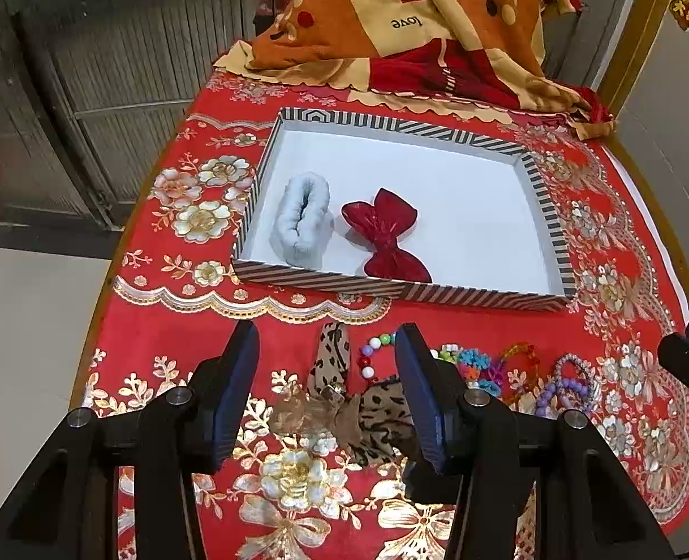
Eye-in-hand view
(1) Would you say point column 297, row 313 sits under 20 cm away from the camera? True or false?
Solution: false
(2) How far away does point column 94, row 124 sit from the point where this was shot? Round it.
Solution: 83 cm
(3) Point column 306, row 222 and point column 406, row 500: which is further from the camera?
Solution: point column 306, row 222
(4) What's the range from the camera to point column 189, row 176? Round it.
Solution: 36 cm
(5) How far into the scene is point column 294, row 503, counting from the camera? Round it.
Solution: 22 cm
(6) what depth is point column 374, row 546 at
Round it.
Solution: 21 cm
